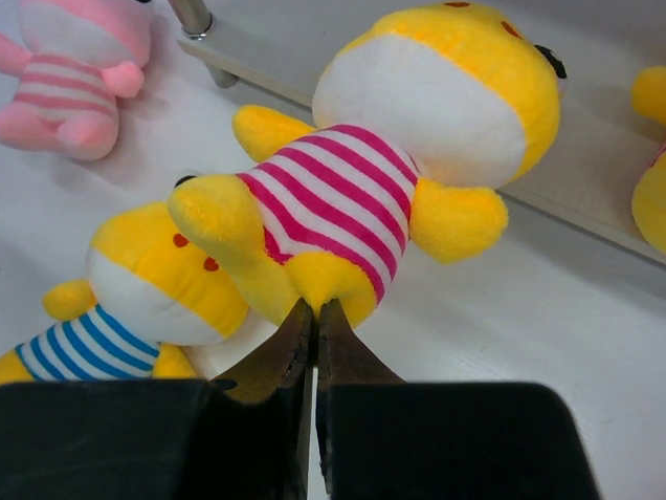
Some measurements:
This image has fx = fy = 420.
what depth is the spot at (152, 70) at ~42.6 centimetres.
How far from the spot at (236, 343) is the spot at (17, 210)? ~26.3 centimetres.
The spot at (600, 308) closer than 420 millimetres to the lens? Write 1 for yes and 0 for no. 1
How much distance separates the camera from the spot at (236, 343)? ~33.5 centimetres.
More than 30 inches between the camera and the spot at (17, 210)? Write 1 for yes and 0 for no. 0
